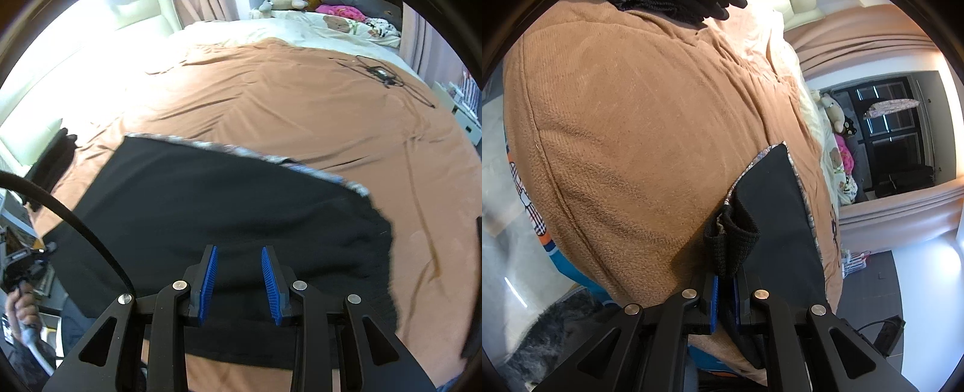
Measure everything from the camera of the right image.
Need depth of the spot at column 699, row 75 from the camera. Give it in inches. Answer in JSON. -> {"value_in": 6.6}
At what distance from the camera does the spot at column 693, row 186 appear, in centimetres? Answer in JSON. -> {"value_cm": 13.0}
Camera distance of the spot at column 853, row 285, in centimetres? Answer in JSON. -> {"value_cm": 147.2}
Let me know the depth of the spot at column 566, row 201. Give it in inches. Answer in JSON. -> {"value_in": 2.4}
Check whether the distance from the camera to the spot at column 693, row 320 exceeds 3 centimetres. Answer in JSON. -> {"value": true}
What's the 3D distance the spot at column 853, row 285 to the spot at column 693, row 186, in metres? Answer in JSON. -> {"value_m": 2.110}
